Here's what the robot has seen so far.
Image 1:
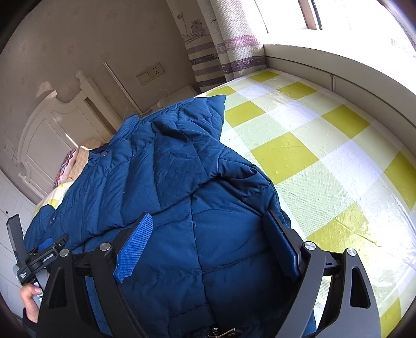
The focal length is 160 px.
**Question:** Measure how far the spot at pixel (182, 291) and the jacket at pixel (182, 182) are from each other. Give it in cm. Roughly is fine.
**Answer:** 9 centimetres.

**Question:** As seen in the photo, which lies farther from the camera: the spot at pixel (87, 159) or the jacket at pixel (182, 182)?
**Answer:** The spot at pixel (87, 159).

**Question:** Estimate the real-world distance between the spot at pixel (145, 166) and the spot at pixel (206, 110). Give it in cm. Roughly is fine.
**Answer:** 12 centimetres.

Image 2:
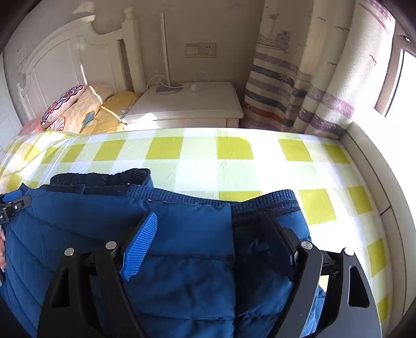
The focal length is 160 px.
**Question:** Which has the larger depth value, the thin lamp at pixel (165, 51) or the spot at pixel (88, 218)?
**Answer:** The thin lamp at pixel (165, 51).

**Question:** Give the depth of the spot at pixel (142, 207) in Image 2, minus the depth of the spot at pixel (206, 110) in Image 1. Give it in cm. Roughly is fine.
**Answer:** -10 centimetres.

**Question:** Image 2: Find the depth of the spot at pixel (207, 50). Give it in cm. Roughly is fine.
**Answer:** 70 centimetres.

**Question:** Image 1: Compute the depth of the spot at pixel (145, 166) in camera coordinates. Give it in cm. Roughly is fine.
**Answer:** 18 centimetres.

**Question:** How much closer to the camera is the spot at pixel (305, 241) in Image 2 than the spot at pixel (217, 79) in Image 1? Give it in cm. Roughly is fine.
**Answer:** 60 centimetres.

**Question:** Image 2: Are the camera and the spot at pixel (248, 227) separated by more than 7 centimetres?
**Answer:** Yes.

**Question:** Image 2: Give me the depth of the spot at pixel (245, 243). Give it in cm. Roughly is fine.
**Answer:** 12 centimetres.

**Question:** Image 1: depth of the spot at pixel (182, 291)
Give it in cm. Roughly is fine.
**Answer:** 9 centimetres.

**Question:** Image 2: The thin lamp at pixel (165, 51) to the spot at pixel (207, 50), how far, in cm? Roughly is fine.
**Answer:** 24 centimetres.

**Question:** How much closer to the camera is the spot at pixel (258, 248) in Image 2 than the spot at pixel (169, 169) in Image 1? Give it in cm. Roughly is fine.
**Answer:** 5 centimetres.

